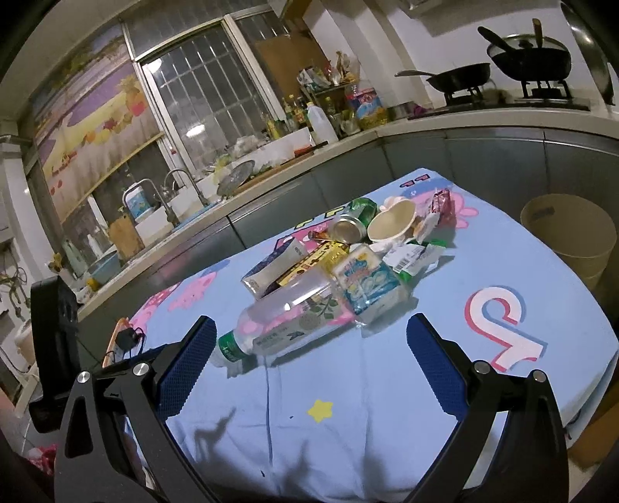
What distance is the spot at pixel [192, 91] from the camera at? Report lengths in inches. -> Approx. 49.4 inches
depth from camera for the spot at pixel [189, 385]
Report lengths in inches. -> Approx. 3.1 inches
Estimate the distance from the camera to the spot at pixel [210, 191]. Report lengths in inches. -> Approx. 49.7 inches
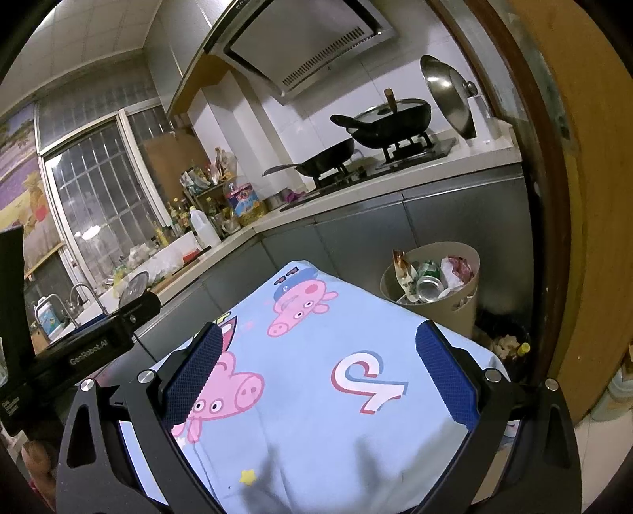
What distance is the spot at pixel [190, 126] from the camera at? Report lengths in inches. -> Approx. 60.5 inches
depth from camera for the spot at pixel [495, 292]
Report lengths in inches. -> Approx. 24.0 inches
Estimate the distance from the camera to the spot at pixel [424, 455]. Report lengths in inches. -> Approx. 6.5 inches
